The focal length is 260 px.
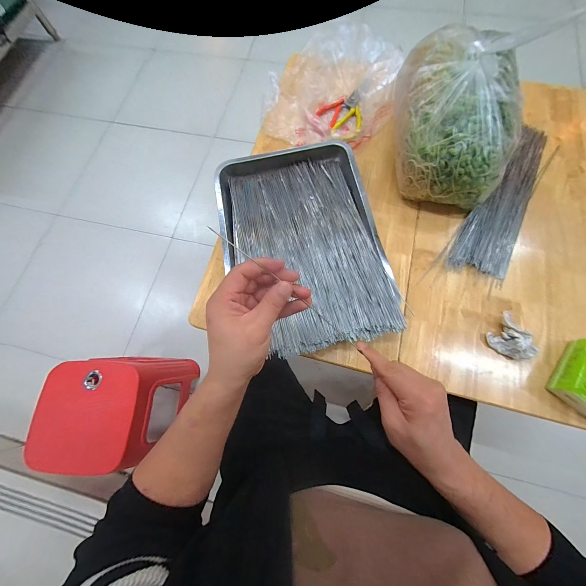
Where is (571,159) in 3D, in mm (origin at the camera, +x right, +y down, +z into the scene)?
(595, -284, 550)

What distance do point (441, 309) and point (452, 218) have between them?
0.20 metres

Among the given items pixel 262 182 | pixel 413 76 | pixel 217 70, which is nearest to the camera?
pixel 413 76

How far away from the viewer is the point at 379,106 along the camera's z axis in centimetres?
58.4

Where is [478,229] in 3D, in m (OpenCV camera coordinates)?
(0.359, -0.122, 0.497)

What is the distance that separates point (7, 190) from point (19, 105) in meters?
0.52

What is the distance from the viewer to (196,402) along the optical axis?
0.893 ft

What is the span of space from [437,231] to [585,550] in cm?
117.0

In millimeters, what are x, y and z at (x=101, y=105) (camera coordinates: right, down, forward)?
(-1042, -1021, 1402)

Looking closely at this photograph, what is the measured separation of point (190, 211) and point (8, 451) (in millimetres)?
1039

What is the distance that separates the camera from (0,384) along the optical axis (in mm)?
1035

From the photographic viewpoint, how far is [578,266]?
0.47 m

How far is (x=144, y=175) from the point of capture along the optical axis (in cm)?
119.5

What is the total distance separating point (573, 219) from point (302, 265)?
54.0 cm

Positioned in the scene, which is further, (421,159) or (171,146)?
(171,146)

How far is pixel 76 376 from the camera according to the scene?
2.184 feet

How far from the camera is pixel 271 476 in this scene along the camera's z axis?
451 mm

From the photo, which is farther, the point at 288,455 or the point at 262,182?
the point at 262,182

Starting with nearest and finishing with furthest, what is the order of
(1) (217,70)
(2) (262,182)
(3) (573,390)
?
(3) (573,390) < (2) (262,182) < (1) (217,70)

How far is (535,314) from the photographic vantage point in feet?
1.46

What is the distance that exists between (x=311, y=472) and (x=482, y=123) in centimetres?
65.3

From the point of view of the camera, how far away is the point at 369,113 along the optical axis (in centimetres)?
57.9

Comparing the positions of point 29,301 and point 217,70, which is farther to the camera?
point 217,70
